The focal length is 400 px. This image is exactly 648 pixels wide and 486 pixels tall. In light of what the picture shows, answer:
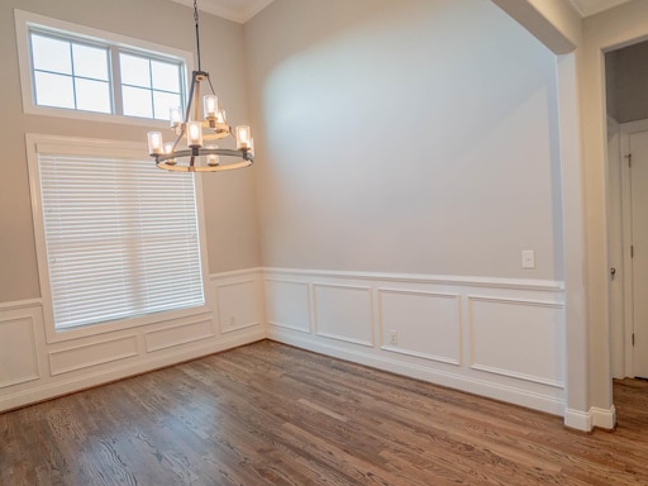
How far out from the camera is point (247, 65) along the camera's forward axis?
16.7ft

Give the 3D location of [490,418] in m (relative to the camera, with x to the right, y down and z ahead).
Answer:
(1.19, 1.26, 2.90)

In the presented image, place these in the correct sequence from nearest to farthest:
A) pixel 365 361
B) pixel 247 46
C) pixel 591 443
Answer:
pixel 591 443, pixel 365 361, pixel 247 46

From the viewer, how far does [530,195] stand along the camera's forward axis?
2.93 metres

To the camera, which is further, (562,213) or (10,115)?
(10,115)

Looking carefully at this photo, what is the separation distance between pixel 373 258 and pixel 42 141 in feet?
10.7

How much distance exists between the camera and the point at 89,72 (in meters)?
3.92

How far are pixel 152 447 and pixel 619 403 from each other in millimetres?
3445

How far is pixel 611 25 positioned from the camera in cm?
256

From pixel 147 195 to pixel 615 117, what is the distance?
14.7ft

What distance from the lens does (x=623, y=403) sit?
10.2 feet

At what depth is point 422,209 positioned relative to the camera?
3502 millimetres

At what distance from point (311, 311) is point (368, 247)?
1.15m

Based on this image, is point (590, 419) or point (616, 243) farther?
point (616, 243)

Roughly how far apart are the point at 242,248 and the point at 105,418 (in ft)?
8.07

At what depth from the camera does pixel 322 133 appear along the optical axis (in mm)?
4267

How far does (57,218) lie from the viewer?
3636 mm

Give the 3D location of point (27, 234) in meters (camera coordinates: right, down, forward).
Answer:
(-2.68, -0.07, 3.45)

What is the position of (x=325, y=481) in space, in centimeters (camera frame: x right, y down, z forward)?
(1, 136, 225)

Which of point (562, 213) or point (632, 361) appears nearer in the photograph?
point (562, 213)

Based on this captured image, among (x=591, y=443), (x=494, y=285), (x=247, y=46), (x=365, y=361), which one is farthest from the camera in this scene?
(x=247, y=46)

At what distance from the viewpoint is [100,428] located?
2964mm

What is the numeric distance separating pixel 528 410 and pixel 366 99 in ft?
9.67
